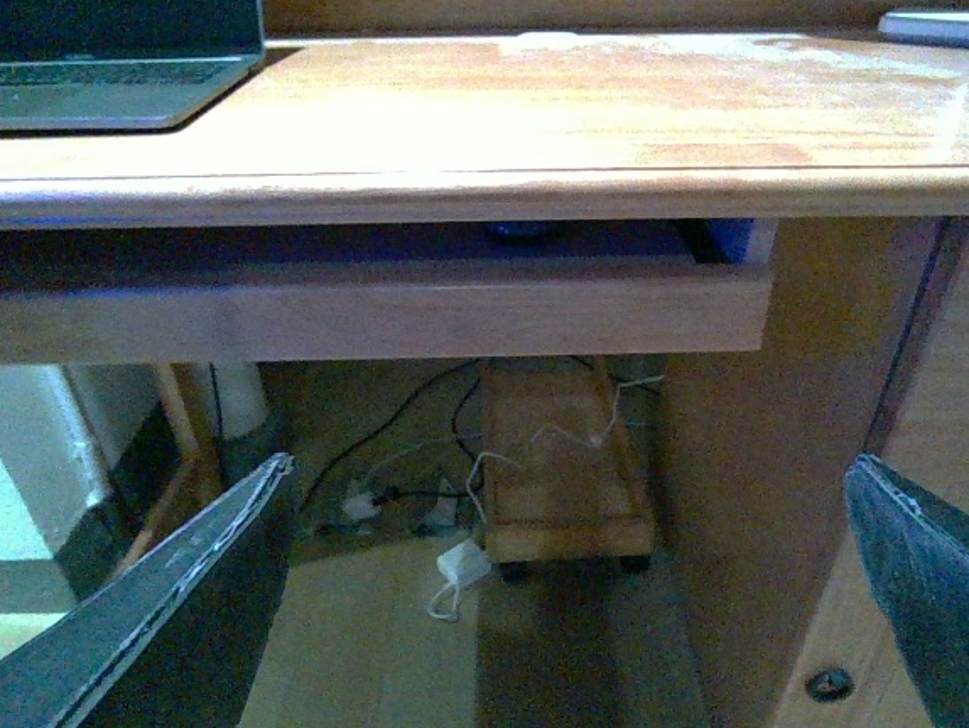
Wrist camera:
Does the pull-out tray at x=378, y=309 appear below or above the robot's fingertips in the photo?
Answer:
above
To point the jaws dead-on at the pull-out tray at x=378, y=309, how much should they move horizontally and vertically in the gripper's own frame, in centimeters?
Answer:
8.1 cm to the left / 10.2 cm down
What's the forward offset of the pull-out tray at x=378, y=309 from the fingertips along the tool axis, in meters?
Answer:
0.244 m
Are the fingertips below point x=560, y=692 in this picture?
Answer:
no
